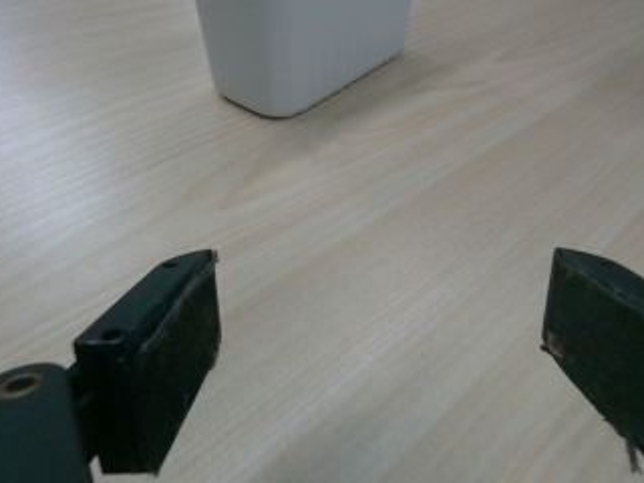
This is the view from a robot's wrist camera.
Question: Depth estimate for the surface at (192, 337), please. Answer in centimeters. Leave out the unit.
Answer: 8.4

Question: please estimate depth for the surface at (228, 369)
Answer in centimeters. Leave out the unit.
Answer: 15.6

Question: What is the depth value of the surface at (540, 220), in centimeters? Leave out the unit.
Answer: 21.1

